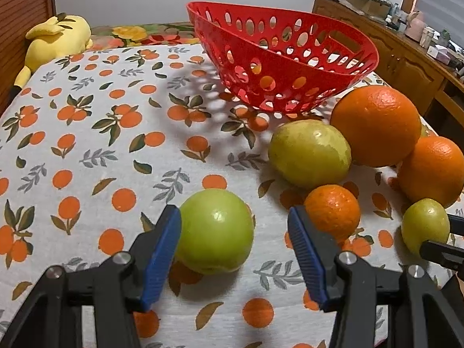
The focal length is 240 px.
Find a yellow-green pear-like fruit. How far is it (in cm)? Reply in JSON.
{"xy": [309, 153], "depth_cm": 17.8}
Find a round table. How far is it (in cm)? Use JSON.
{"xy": [79, 162], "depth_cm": 19.3}
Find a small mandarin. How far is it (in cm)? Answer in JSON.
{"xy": [332, 211], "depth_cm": 15.6}
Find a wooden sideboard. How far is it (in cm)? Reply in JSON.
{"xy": [417, 70], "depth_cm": 115.9}
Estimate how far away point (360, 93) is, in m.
0.19
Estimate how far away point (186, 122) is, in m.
0.26
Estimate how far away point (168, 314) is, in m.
0.12
